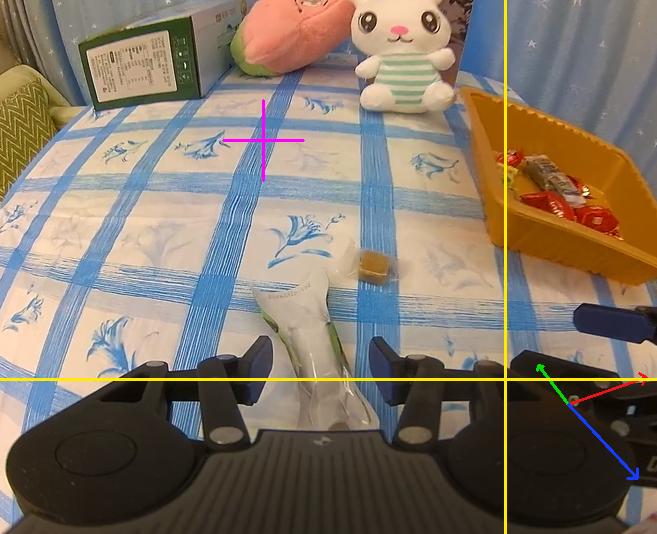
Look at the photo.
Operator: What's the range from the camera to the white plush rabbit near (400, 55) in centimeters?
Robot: 31.3 centimetres
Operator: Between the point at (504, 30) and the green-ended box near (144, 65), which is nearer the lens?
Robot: the green-ended box near (144, 65)
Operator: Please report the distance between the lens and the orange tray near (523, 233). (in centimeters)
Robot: 22.4 centimetres
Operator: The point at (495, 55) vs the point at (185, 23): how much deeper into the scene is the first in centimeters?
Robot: 22.0 centimetres
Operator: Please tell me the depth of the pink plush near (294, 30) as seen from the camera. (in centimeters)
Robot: 35.6 centimetres
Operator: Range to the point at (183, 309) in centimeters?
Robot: 20.9 centimetres
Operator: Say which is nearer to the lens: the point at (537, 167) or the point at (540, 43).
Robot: the point at (537, 167)
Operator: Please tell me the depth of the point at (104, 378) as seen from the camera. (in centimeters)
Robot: 17.2 centimetres
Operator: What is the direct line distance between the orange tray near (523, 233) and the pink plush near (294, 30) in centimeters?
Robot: 38.4 centimetres
